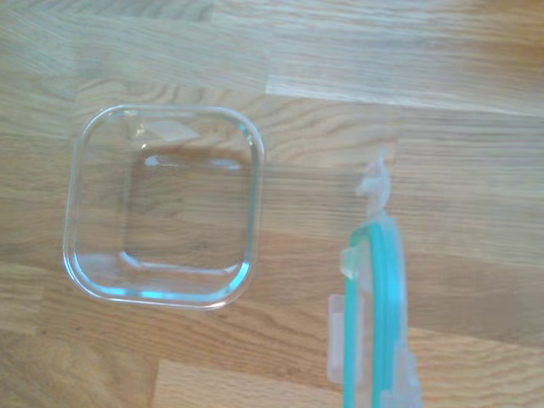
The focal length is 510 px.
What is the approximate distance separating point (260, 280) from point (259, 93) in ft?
0.454

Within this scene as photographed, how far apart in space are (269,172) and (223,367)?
0.144 meters

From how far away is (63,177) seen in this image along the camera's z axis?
0.399m

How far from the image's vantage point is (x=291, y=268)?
1.201 ft

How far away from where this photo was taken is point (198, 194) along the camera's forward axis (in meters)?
0.381

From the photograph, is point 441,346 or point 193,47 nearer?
point 441,346

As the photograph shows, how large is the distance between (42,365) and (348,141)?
28.3 cm

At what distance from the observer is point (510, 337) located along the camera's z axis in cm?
34.2

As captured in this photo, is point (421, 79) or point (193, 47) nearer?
point (421, 79)

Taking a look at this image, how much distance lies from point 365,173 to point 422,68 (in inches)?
3.35

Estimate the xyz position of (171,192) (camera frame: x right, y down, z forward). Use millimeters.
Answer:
(-82, -11, 384)

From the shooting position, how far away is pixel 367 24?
0.375 metres

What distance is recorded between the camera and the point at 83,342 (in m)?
0.384

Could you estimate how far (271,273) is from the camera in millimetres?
368

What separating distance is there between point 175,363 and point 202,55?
9.09 inches

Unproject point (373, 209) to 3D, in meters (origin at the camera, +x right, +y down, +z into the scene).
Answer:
(0.066, 0.002, 0.360)

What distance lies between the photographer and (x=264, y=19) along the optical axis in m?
0.387

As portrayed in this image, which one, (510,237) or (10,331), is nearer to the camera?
(510,237)

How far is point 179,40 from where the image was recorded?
0.396m

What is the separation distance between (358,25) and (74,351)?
1.051ft

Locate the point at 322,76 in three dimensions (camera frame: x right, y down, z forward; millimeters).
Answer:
(32, -96, 376)
